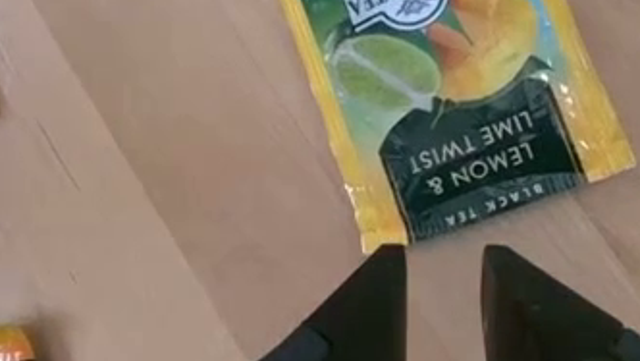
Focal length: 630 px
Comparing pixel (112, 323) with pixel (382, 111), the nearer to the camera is pixel (382, 111).
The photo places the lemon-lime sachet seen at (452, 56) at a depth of 14.7 centimetres.
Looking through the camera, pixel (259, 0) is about 16.8 centimetres away.
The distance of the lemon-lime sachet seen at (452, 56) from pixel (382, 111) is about 2.1 centimetres.
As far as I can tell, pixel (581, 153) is 13.5 centimetres from the camera.
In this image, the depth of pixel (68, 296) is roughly 18.7 centimetres.
